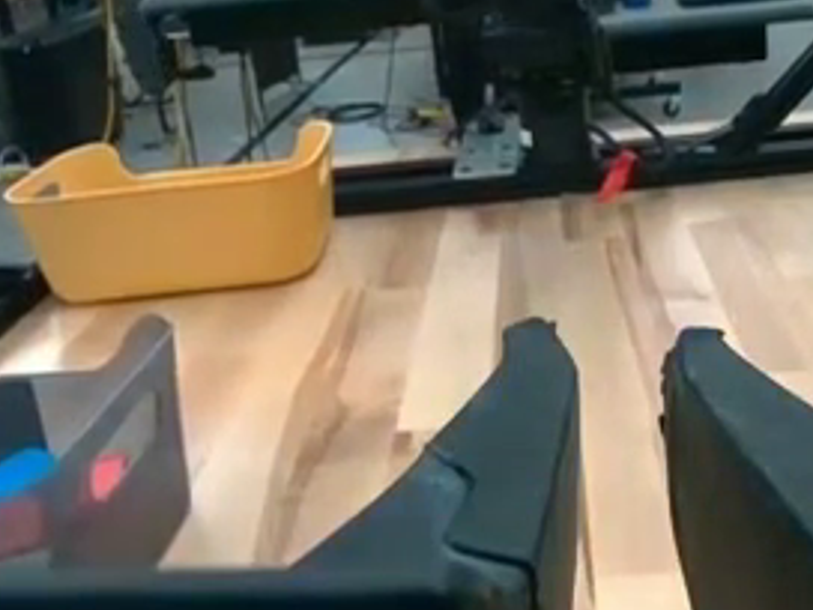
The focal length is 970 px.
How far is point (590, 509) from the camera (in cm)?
39.2
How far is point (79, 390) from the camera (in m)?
0.424
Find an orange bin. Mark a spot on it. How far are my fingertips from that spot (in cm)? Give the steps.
Where the fingertips would meet: pixel (624, 370), depth ≈ 11.0 cm
Orange bin: pixel (198, 231), depth ≈ 62.1 cm
Ahead = object depth - fingertip depth = 62.1 - 11.0 = 51.1 cm
Right of the fingertips ≈ -22.6 cm
Down from the fingertips ≈ 0.1 cm
Straight-line distance = √(ahead² + right² + down²) = √(51.1² + (-22.6)² + 0.1²) = 55.9 cm
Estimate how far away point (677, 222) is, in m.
0.683
